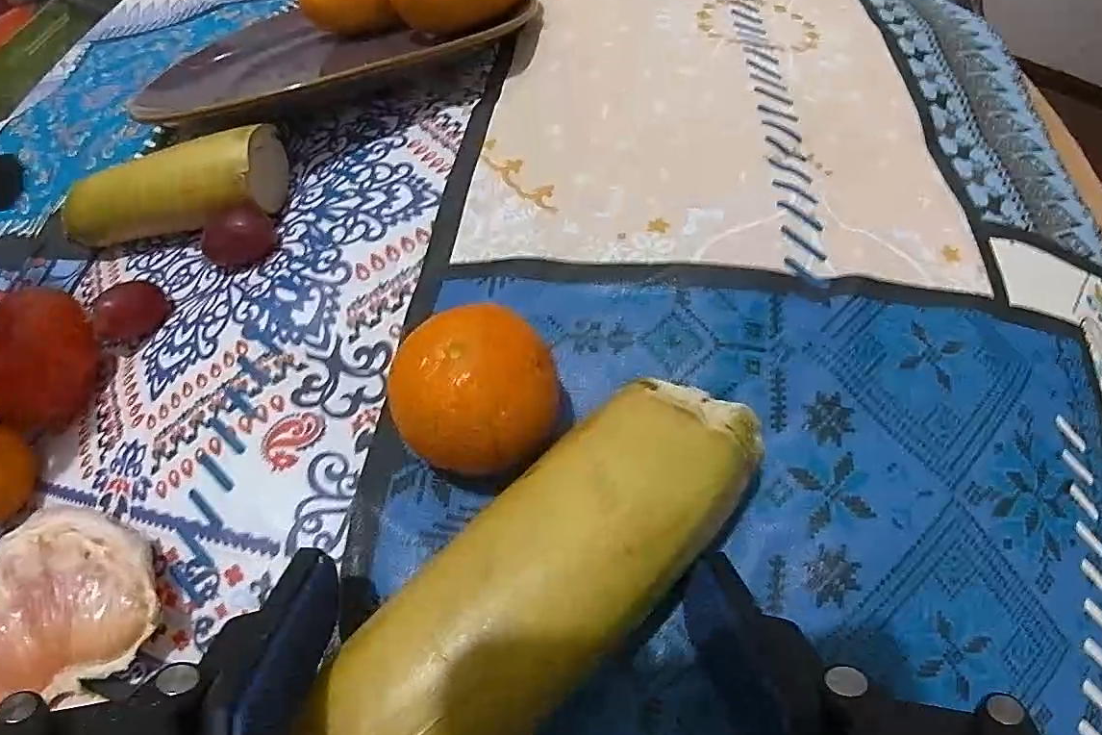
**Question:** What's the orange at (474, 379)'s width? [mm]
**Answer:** Just about 36 millimetres.

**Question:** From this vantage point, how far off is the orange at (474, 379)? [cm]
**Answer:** The camera is 11.8 centimetres from the orange at (474, 379).

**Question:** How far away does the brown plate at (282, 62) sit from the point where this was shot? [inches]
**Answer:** Its depth is about 10.0 inches.

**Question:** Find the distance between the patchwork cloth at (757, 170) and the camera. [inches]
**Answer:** Estimated at 6.3 inches.

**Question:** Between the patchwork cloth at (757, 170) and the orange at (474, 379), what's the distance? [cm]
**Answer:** Approximately 11.6 centimetres.

